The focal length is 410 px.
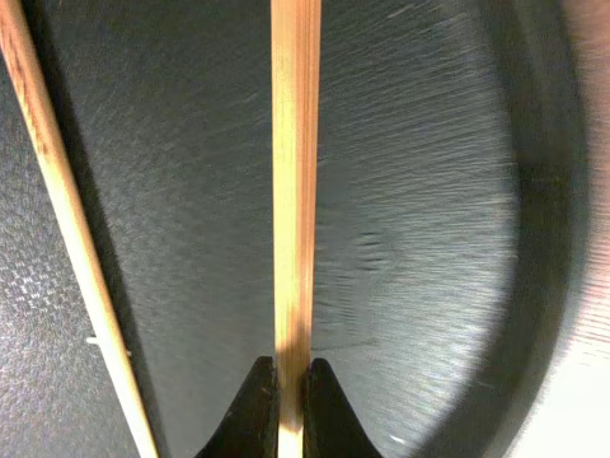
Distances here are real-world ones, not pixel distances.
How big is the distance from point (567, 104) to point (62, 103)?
15.3cm

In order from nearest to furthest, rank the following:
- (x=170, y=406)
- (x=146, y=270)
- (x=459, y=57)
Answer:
1. (x=459, y=57)
2. (x=146, y=270)
3. (x=170, y=406)

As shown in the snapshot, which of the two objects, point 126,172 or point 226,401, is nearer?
point 126,172

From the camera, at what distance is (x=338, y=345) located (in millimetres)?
154

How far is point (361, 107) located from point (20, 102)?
10.5 centimetres

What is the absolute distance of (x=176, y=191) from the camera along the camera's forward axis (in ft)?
0.437

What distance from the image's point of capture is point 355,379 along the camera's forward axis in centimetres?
15.9

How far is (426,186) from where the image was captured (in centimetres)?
13.3

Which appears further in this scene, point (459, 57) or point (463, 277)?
point (463, 277)

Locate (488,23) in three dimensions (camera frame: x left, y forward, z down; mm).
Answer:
(-51, 116, -57)

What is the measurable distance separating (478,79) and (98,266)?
0.138m

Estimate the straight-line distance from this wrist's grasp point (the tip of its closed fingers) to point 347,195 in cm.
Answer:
6.3

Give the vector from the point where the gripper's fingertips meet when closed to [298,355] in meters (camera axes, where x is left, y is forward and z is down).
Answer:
(-0.004, -0.002, -0.006)

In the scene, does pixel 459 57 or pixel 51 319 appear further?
pixel 51 319

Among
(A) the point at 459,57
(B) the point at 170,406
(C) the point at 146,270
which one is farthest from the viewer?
(B) the point at 170,406

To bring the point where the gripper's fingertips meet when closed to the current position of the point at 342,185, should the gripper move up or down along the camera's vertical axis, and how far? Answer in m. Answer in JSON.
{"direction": "up", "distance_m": 0.049}

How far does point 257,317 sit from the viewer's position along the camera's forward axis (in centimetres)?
14.9

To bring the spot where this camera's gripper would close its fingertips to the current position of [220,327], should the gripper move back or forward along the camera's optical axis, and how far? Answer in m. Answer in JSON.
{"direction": "forward", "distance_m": 0.056}

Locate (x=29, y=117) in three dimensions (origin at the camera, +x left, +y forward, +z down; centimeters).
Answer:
(8.6, 12.3, -3.5)

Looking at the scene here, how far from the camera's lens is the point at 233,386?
16.0 centimetres

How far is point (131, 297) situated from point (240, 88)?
84 millimetres

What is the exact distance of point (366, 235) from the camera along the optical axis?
0.139m

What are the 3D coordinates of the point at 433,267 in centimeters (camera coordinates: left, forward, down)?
(-4.4, 14.3, 1.3)

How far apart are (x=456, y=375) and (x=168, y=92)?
0.142 metres

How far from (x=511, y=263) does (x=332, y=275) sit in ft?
0.198

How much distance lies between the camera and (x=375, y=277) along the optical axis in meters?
0.145

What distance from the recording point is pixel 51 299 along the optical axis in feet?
0.483
